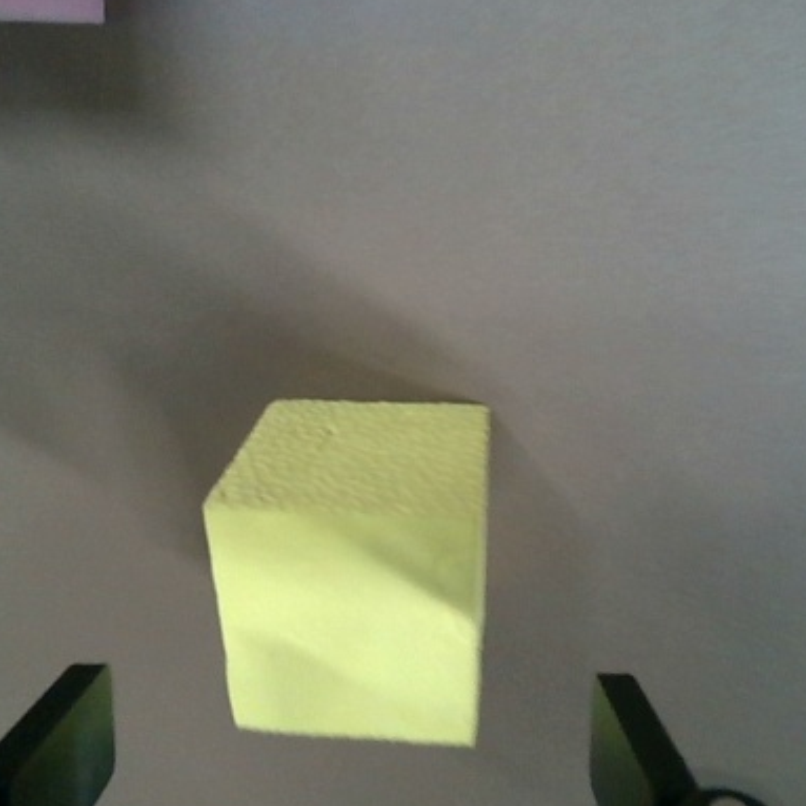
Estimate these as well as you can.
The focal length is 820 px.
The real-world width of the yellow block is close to 5.9 centimetres.
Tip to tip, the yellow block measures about 8.3 centimetres.
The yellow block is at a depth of 17.4 centimetres.
